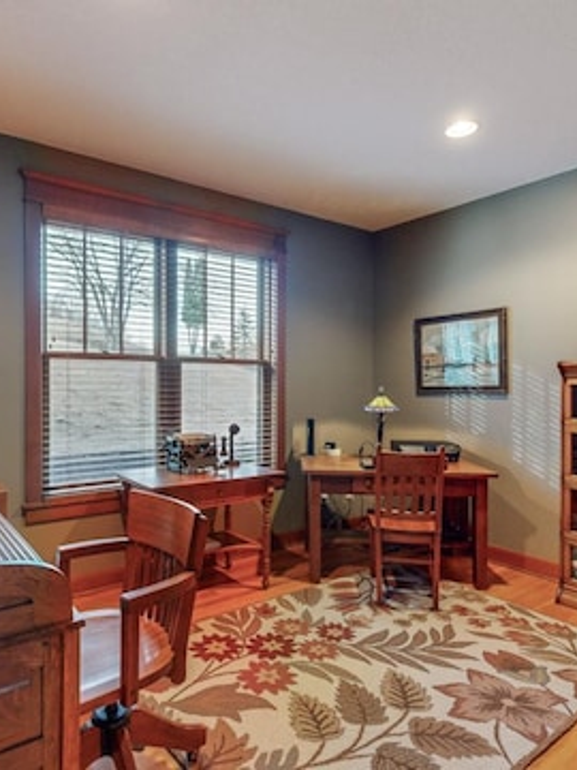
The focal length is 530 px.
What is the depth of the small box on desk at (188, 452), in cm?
335.7
